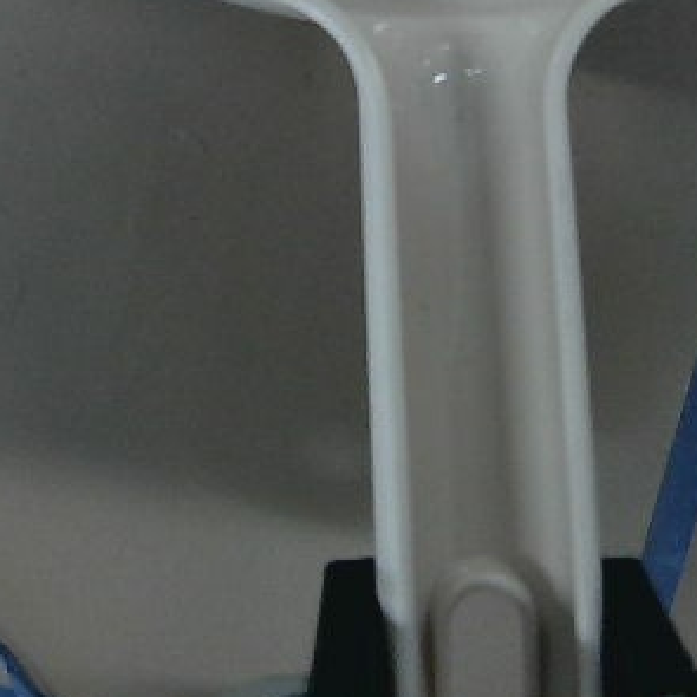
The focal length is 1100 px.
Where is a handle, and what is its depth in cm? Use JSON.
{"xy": [473, 279], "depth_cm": 15.7}
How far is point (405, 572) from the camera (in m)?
0.141
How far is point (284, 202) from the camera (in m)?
0.239
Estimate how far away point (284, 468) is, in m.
0.244
